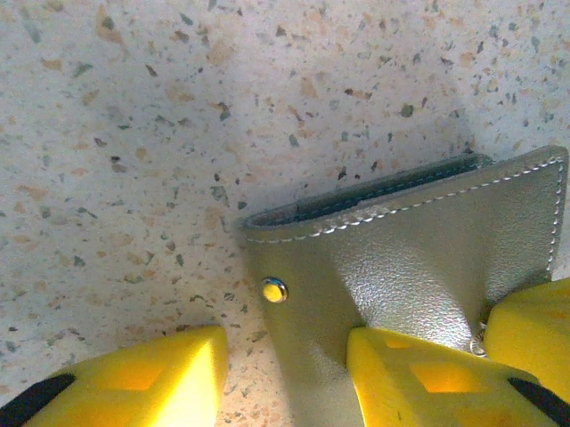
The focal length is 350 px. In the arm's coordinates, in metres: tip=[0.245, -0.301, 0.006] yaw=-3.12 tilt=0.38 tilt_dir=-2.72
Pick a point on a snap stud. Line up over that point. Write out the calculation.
Snap stud: at (274, 289)
Going straight down, the gripper lands at: (289, 340)
Error right in the picture ≈ -0.007 m
Error up in the picture ≈ 0.021 m
Picture right, in the arm's axes = (cos(yaw), sin(yaw)) = (cos(-3.12), sin(-3.12)) = (-1.000, -0.022)
Picture up, in the arm's axes = (-sin(yaw), cos(yaw)) = (0.022, -1.000)
Move = error right × picture right + error up × picture up = -0.007 × (-1.000, -0.022) + 0.021 × (0.022, -1.000) = (0.007, -0.021) m
Target = tip + move = (0.245, -0.301) + (0.007, -0.021) = (0.252, -0.322) m
Distance to move = √(0.007² + (-0.021)²) = 0.022 m
Lined up to begin with (within 0.02 m)? 0.022 ≥ 0.02, so no
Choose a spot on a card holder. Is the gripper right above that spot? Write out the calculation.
Card holder: at (427, 249)
Going straight down, the gripper lands at: (289, 340)
Error right in the picture ≈ 0.031 m
Error up in the picture ≈ 0.027 m
Picture right, in the arm's axes = (cos(yaw), sin(yaw)) = (cos(-3.12), sin(-3.12)) = (-1.000, -0.022)
Picture up, in the arm's axes = (-sin(yaw), cos(yaw)) = (0.022, -1.000)
Move = error right × picture right + error up × picture up = 0.031 × (-1.000, -0.022) + 0.027 × (0.022, -1.000) = (-0.030, -0.028) m
Target = tip + move = (0.245, -0.301) + (-0.030, -0.028) = (0.215, -0.329) m
Distance to move = √((-0.030)² + (-0.028)²) = 0.041 m
Lined up (within 0.02 m)? 0.041 ≥ 0.02, so no
